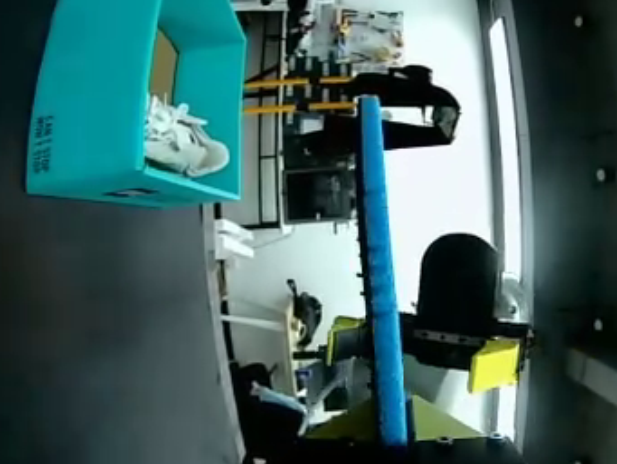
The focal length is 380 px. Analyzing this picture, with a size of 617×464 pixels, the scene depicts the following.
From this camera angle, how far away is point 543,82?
266.9 centimetres

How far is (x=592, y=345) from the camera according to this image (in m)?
2.446

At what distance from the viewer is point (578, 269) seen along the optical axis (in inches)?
107.26

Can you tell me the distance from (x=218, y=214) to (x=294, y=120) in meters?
1.022

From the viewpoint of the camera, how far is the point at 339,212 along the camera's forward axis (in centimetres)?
270.5

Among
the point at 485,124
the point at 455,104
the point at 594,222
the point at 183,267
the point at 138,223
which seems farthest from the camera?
the point at 485,124

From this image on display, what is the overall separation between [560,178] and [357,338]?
3.256 meters

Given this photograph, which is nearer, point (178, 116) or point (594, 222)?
point (178, 116)

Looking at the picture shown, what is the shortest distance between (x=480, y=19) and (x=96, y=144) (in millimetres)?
3964

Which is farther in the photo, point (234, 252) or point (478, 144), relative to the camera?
point (478, 144)

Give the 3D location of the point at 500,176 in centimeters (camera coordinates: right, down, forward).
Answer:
(165.2, -50.6, 301.9)

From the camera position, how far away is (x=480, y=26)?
3.134 meters

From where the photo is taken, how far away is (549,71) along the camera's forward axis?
2.666 m

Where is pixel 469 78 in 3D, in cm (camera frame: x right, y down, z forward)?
(142.6, -145.8, 313.4)

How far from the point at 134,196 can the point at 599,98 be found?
134.38 inches

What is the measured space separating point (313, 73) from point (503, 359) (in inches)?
106.25

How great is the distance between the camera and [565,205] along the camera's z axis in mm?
2718

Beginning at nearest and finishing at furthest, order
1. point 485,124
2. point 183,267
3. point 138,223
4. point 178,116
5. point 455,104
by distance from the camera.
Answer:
point 178,116, point 138,223, point 183,267, point 455,104, point 485,124

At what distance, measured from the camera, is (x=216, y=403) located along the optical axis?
80.2 centimetres

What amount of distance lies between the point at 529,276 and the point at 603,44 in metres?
2.143

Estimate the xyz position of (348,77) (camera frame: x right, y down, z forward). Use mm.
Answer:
(238, -1087, 2532)

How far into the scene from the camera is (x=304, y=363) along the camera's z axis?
2.667m

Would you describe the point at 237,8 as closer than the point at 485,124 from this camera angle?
Yes
